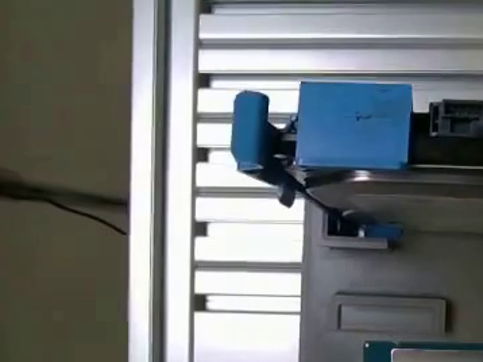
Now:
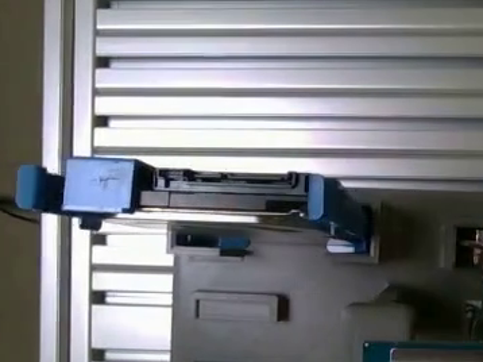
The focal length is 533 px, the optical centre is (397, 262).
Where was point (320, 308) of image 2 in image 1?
out of view
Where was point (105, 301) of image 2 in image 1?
[210, 308]
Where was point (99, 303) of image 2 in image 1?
[202, 309]
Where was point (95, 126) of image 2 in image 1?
[198, 86]
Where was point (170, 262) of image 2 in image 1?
[298, 258]
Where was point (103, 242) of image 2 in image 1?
[204, 233]
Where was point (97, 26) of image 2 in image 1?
out of view
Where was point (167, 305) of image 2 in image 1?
[294, 313]
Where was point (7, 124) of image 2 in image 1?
[20, 116]
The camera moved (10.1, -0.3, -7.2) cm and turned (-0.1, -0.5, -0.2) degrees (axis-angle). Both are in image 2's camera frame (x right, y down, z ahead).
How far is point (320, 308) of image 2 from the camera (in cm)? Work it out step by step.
In image 1: out of view, so can't triangulate
Depth by eye ~ 34.3 cm
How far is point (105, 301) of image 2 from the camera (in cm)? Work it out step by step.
In image 1: (210, 308)
Lens distortion: small
Corrected for the turn = (210, 308) rotated by (0.1, 0.5, 0.2) degrees = (215, 306)
Disparity in x = 215 - 105 = 110 px
Pixels from centre = 215 - 397 = -182 px
Depth = (focal length * move right - pixels from centre * move ahead) / disparity = (533 * 10.1 - (-182) * (-7.2)) / 110 = (5383.3 - 1310.4) / 110 = 4072.9 / 110 = 37.0 cm
